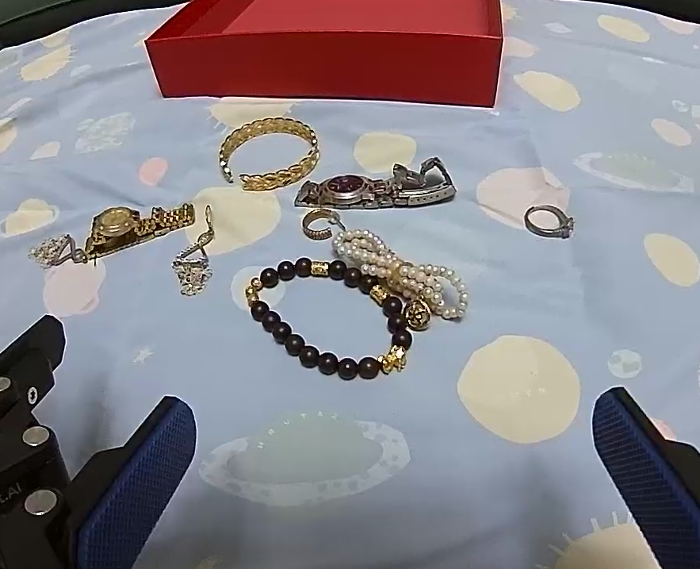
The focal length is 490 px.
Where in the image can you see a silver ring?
(548, 220)

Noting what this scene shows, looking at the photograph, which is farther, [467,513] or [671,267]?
[671,267]

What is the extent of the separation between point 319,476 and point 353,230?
11.5cm

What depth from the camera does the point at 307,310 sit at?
20.6 cm

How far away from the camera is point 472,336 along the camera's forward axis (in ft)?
0.626

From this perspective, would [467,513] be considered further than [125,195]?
No

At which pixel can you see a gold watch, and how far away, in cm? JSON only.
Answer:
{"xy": [136, 224], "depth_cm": 23.9}

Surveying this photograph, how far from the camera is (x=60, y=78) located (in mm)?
390

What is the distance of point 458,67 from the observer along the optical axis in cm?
26.5

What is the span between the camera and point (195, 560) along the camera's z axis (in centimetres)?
14.7

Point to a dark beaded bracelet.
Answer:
(330, 317)

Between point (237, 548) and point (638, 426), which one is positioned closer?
point (638, 426)

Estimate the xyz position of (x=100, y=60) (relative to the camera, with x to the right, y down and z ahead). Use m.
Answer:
(-0.252, -0.214, 0.400)

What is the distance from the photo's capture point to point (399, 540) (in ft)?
0.482

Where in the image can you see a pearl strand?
(402, 275)

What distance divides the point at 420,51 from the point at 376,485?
23.2 centimetres

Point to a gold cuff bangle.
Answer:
(269, 152)

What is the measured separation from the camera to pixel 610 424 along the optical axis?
0.335 feet

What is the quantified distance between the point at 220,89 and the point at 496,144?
0.190 meters

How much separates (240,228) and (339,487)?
0.136 m

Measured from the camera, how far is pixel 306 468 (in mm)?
166

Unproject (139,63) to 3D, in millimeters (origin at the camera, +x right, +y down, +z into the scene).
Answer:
(-187, -188, 365)

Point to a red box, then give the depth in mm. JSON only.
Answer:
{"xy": [327, 55], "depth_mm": 276}
